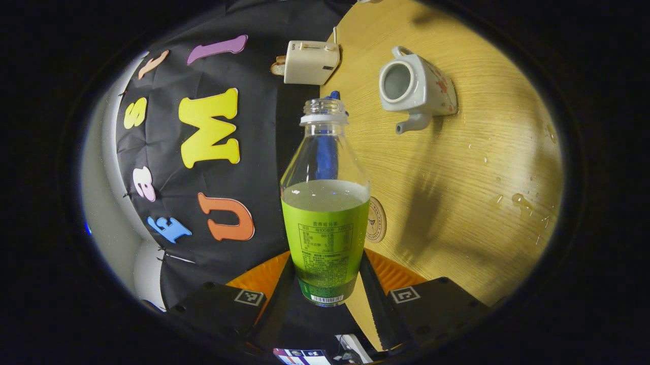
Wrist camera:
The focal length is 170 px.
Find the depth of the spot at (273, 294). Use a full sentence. From the lens, the spot at (273, 294) is about 70 mm away.
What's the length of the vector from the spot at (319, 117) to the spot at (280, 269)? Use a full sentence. Measured point to point, the spot at (319, 117) and the spot at (280, 269) are 118 mm apart.
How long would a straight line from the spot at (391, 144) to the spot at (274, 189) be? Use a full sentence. The actual distance between the spot at (391, 144) and the spot at (274, 189) is close to 530 mm.
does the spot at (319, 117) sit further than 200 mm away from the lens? No.
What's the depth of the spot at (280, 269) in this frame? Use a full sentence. From the lens, the spot at (280, 269) is about 100 mm away.
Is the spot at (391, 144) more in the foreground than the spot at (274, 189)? Yes.
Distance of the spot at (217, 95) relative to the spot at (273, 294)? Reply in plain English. Straight-line distance, the spot at (273, 294) to the spot at (217, 95): 717 mm.
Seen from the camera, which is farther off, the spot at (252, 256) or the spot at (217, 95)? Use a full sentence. Between the spot at (252, 256) and the spot at (217, 95), the greater distance from the camera belongs to the spot at (252, 256).
